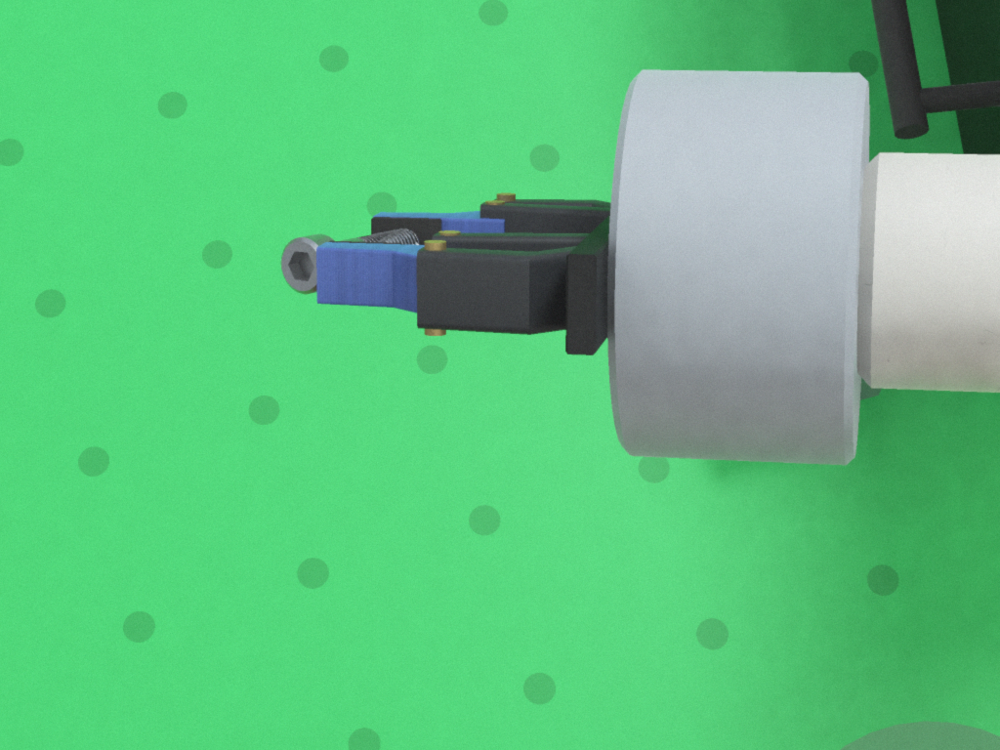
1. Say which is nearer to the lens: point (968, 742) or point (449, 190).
point (968, 742)
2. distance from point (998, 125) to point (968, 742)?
~19.5 cm
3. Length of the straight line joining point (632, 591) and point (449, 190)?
~15.2 cm
